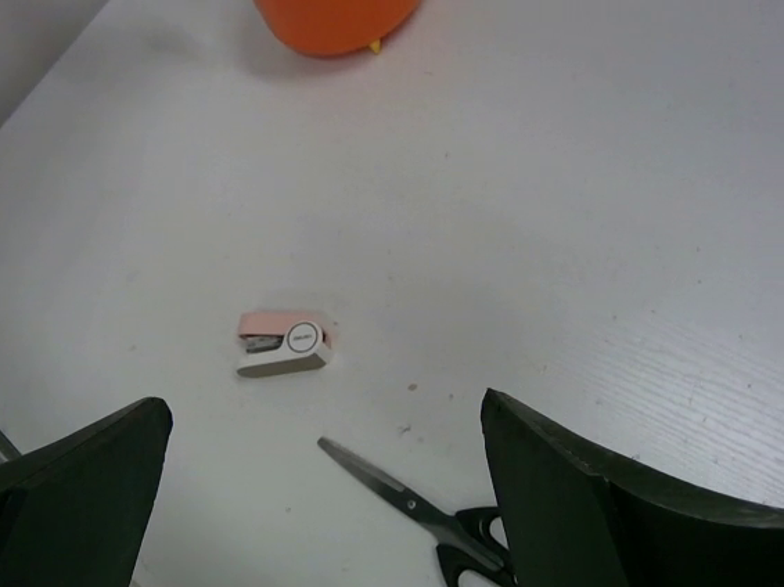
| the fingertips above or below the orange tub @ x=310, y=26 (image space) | below |
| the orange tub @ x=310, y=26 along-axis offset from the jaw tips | 36.8cm |
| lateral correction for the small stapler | left |
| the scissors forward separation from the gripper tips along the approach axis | 2.2cm |
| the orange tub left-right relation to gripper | left |
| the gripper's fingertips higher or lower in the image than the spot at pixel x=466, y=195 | lower |
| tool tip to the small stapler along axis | 14.2cm |
